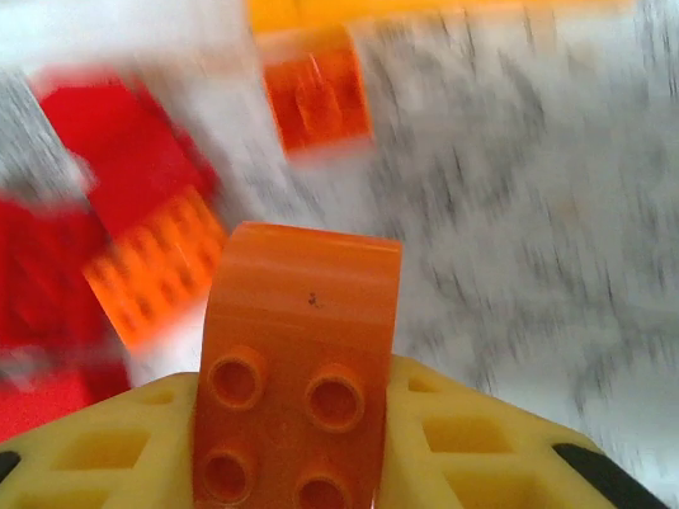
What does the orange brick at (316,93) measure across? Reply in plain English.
The true width of the orange brick at (316,93) is 3.1 centimeters.
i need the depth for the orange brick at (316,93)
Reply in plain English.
Along the camera's viewing axis, the orange brick at (316,93) is 16.4 centimeters out.
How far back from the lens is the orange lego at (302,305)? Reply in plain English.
The distance from the camera to the orange lego at (302,305) is 7.8 centimeters.
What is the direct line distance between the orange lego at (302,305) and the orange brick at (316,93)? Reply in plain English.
The estimated distance from the orange brick at (316,93) to the orange lego at (302,305) is 10.1 centimeters.
